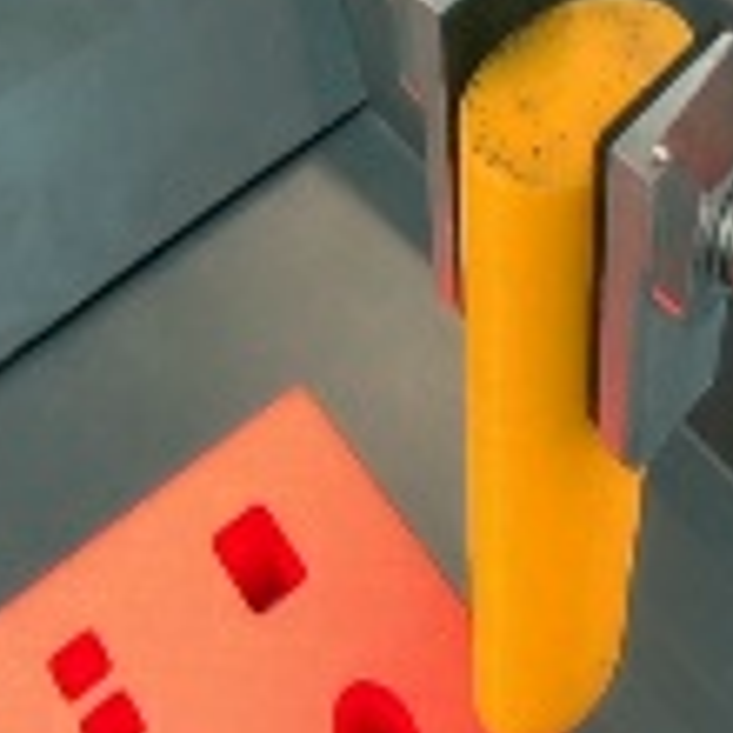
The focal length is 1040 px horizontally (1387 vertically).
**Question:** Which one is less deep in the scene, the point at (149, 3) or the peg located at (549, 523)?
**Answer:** The peg located at (549, 523)

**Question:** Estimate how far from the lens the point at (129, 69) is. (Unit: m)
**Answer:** Around 0.551 m

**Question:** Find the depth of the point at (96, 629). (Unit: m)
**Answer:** Around 0.394 m

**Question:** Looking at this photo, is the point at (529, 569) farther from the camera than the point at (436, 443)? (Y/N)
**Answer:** N

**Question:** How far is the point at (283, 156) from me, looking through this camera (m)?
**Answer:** Around 0.597 m

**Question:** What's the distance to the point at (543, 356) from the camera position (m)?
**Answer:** Around 0.136 m

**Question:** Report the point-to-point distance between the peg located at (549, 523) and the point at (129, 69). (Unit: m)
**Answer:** Around 0.439 m

